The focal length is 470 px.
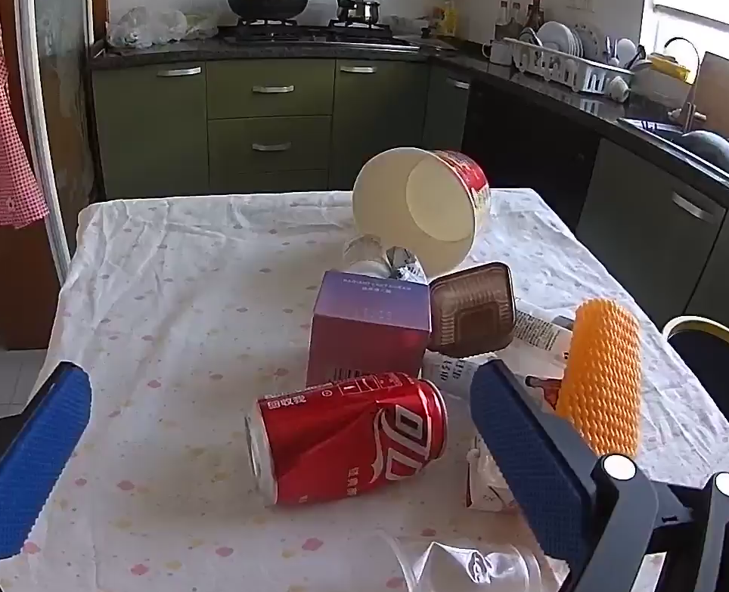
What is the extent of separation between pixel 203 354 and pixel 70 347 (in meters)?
0.117

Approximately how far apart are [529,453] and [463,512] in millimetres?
225

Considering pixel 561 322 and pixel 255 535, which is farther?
pixel 561 322

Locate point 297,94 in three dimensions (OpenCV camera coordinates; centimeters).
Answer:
(-22.5, -72.6, 155.6)

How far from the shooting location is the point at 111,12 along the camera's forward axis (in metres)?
1.500

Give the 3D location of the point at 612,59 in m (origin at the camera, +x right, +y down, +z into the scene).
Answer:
(0.934, -0.786, 1.342)

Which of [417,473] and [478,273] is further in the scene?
[478,273]

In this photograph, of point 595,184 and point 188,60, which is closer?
point 595,184

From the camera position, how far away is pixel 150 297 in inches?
15.93

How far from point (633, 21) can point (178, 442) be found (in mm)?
1867

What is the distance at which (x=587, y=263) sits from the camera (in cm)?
55.9

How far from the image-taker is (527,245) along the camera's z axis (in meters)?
0.578

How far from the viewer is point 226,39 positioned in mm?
1540

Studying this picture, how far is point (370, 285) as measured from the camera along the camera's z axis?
1.096ft

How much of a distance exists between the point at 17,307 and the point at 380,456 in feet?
4.025

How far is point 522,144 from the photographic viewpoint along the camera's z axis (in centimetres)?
131.8

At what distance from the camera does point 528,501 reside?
8.2 centimetres

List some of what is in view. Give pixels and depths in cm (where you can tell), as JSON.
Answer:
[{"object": "tipped noodle cup", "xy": [422, 208], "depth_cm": 44.6}, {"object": "cloth-covered table", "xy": [165, 317], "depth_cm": 38.7}, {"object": "dented red cola can", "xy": [350, 438], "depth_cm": 25.3}, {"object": "orange foam net sleeve", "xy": [600, 378]}, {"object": "purple box", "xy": [369, 325], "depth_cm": 30.2}, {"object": "brown ribbed tray", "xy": [473, 308], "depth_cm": 34.8}]
